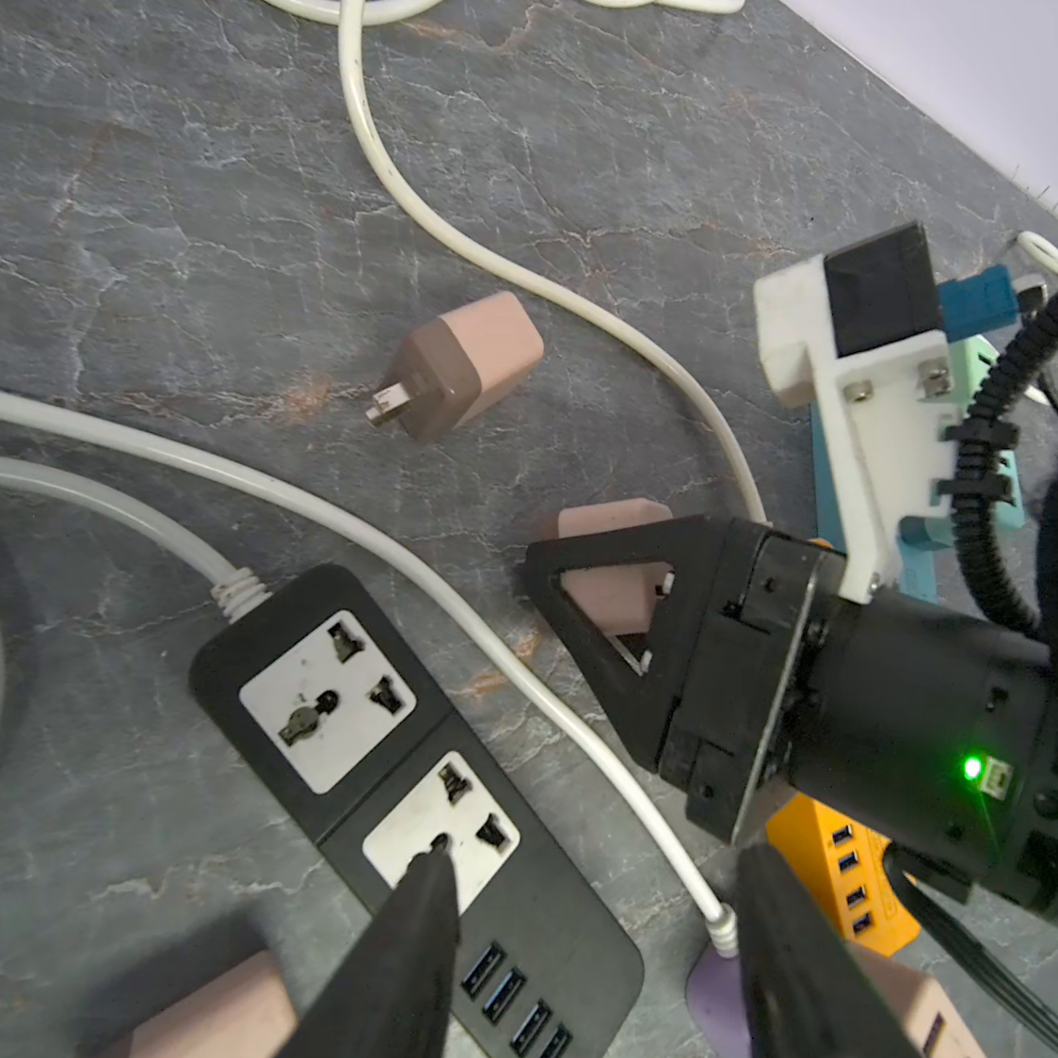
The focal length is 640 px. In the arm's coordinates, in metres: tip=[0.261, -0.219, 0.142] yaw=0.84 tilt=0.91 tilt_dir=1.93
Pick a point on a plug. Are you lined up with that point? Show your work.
Plug: pixel (464, 359)
Where the gripper would land if lowered vertically: (395, 830)
Gap right in the picture: about 0.008 m
Gap up in the picture: about 0.132 m
Picture right, in the arm's axes = (cos(yaw), sin(yaw)) = (cos(0.84), sin(0.84)) = (0.667, 0.745)
Picture up, in the arm's axes = (-sin(yaw), cos(yaw)) = (-0.745, 0.667)
Move = gap right * picture right + gap up * picture up = 0.008 * (0.667, 0.745) + 0.132 * (-0.745, 0.667) = (-0.093, 0.094) m
New position = tip + move = (0.261, -0.219) + (-0.093, 0.094) = (0.168, -0.125) m
Distance to move = sqrt((-0.093)^2 + 0.094^2) = 0.132 m
Lined up (within 0.02 m)? 0.132 >= 0.02, so no
